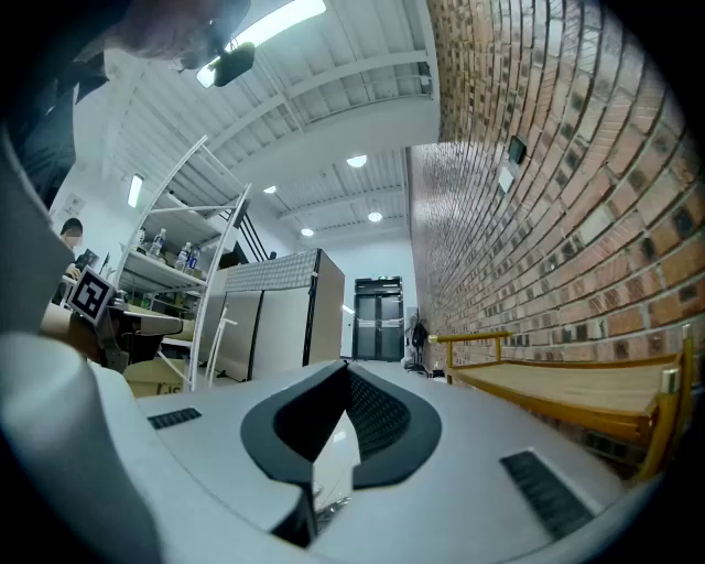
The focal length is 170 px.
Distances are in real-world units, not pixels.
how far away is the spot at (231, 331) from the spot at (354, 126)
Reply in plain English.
Between the spot at (354, 126) and the spot at (231, 331), the distance is 2.95 m.
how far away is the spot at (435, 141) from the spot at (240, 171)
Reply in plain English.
Between the spot at (240, 171) and the spot at (435, 141), the distance is 2.24 m.
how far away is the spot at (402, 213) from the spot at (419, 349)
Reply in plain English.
Between the spot at (419, 349) and the spot at (402, 213), the distance is 5.31 m.
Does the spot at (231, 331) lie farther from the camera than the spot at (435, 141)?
yes
